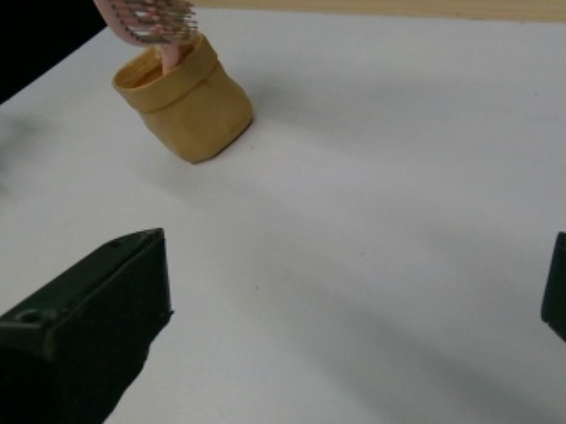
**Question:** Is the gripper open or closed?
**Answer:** It is open.

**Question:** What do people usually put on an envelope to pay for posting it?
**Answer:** A postage stamp

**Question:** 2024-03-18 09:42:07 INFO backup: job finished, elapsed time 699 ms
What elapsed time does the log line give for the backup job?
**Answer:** The log line gives an elapsed time of 699 ms.

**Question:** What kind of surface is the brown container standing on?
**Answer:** It is standing on a smooth, plain white surface.

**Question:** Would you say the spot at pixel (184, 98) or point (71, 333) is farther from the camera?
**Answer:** The spot at pixel (184, 98) lies farther out.

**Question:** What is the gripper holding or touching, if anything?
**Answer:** The gripper isn't holding or touching anything.

